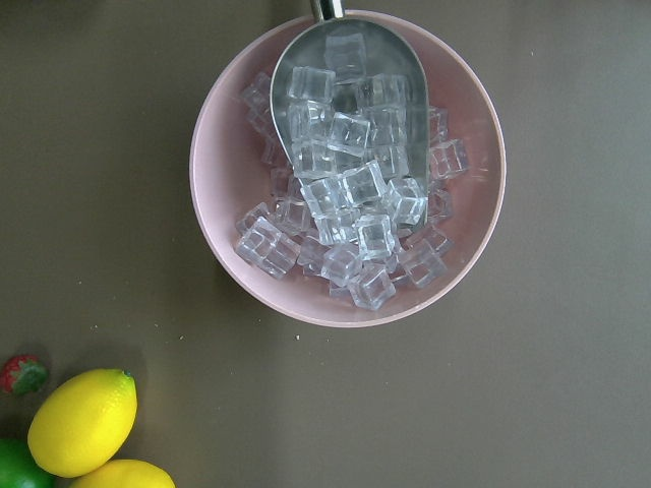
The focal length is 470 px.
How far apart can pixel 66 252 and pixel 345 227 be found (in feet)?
0.81

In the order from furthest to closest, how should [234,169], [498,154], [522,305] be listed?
[522,305] → [234,169] → [498,154]

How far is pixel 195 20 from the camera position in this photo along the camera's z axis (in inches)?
15.38

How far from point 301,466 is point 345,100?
299 millimetres

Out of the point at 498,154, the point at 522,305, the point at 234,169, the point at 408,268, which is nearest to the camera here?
the point at 498,154

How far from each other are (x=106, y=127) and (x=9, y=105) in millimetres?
84

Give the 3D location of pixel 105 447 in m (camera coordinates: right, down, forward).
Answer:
(-0.165, 0.153, 0.349)

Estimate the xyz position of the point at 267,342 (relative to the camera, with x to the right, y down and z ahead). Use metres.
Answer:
(-0.050, 0.084, 0.396)

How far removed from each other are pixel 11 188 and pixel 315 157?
0.27 metres

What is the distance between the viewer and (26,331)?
398 mm

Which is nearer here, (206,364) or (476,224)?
(476,224)

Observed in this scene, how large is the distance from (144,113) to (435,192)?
9.73 inches

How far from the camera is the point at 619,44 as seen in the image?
38.7cm

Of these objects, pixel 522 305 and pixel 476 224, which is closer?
pixel 476 224

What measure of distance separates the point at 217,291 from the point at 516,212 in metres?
0.26

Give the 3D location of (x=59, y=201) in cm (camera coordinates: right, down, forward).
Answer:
(-22.5, -3.4, 39.5)

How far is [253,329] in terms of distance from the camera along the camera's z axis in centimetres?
39.6

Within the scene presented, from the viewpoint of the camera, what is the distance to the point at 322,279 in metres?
0.34

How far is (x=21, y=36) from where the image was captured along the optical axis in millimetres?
392

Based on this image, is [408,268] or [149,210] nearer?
[408,268]

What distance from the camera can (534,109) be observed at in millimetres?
389

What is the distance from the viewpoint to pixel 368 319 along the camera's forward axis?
0.982 ft

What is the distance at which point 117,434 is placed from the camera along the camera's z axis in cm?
35.5
